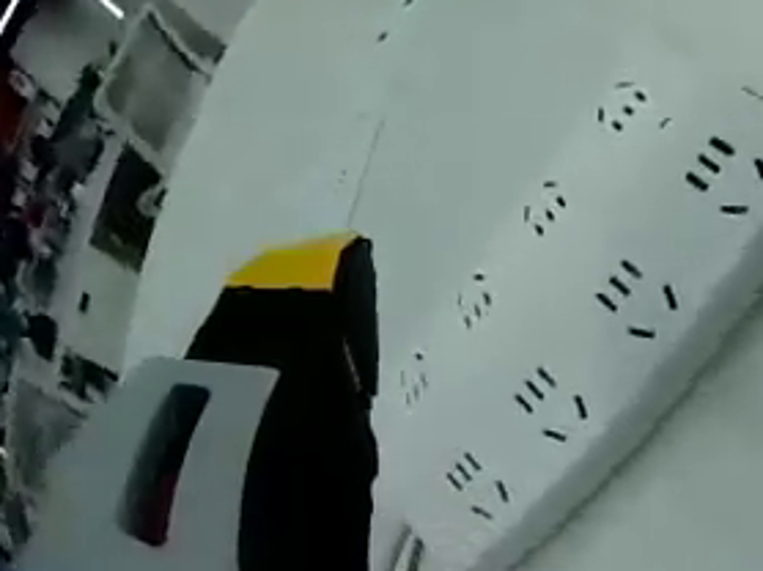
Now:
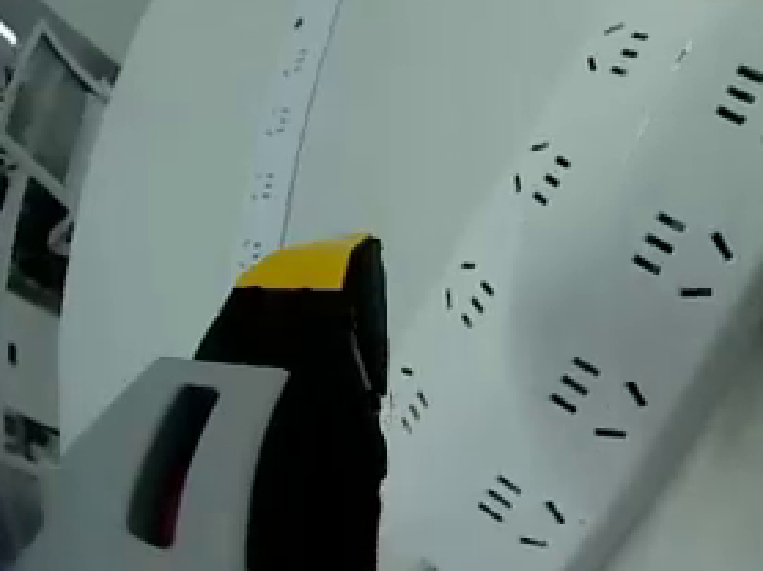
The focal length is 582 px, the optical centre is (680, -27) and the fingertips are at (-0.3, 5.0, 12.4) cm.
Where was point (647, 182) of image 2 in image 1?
[619, 232]
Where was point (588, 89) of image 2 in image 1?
[592, 139]
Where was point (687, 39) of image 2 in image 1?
[672, 108]
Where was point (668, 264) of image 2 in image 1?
[623, 305]
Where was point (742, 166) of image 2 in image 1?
[699, 228]
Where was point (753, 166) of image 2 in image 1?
[708, 230]
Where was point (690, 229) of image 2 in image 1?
[646, 277]
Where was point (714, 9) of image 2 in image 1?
[696, 83]
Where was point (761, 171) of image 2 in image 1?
[714, 236]
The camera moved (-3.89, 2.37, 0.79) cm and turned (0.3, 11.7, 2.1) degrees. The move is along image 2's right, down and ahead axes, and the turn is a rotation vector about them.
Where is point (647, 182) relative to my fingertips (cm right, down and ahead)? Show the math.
In image 1: (619, 232)
Lens distortion: large, but it has little effect on this depth
Without the rotation = (619, 232) rotated by (-0.3, -11.7, -2.1) degrees = (504, 251)
Shift in x = 504 − 647 = -143 px
Pixels from centre = 504 − 680 = -176 px
Depth = (focal length × move right − pixels from centre × move ahead) ÷ shift = (582 × (-3.89) − (-176) × 0.79) ÷ (-143) = (-2263.98 − (-139.04)) ÷ (-143) = -2124.94 ÷ (-143) = 14.9 cm
Right of the camera ≈ -0.9 cm
Down from the camera ≈ 5.6 cm
From the fingertips = (right, down, depth) − fingertips = (-0.9, 5.6, 14.9) − (-0.3, 5.0, 12.4) = (-0.6, 0.6, 2.5) cm
If I closed now, would that point be between the fingertips? no
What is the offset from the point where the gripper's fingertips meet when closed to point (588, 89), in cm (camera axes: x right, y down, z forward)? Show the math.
In image 1: (592, 139)
Lens distortion: small
Without the rotation = (592, 139) rotated by (-0.3, -11.7, -2.1) degrees = (471, 157)
Shift in x = 471 − 588 = -117 px
Pixels from centre = 471 − 680 = -209 px
Depth = (focal length × move right − pixels from centre × move ahead) ÷ shift = (582 × (-3.89) − (-209) × 0.79) ÷ (-117) = (-2263.98 − (-165.11)) ÷ (-117) = -2098.87 ÷ (-117) = 17.9 cm
Right of the camera = (x − centre x) × depth ÷ focal length = (588 − 680) × 17.9 ÷ 582 = -2.8 cm
Down from the camera = (y − centre y) × depth ÷ focal length = (89 − (-27)) × 17.9 ÷ 582 = 3.6 cm
From the fingertips = (right, down, depth) − fingertips = (-2.8, 3.6, 17.9) − (-0.3, 5.0, 12.4) = (-2.5, -1.4, 5.5) cm
If I closed now, would that point be between the fingertips? no
